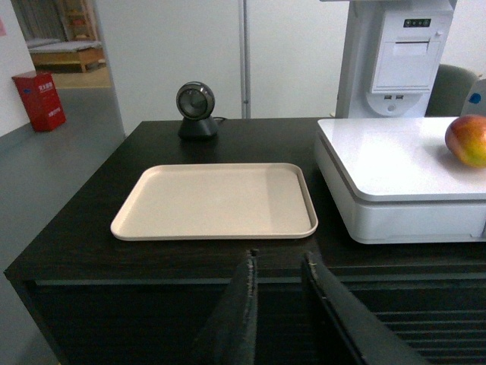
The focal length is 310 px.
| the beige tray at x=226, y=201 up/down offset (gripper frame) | Down: 8.2 in |
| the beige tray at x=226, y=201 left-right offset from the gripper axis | Left: 1.9 in |
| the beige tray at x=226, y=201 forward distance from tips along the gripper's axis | 14.0 in |
